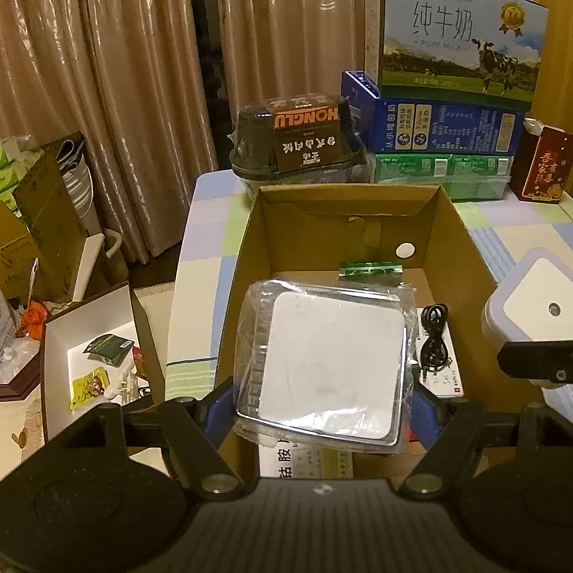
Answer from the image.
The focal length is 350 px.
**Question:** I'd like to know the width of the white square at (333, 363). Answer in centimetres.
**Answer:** 5

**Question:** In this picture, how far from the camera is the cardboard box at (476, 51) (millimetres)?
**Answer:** 383

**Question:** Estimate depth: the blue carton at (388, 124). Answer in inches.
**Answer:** 19

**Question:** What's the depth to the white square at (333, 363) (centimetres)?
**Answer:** 14

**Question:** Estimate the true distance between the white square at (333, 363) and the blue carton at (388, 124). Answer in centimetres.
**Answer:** 45

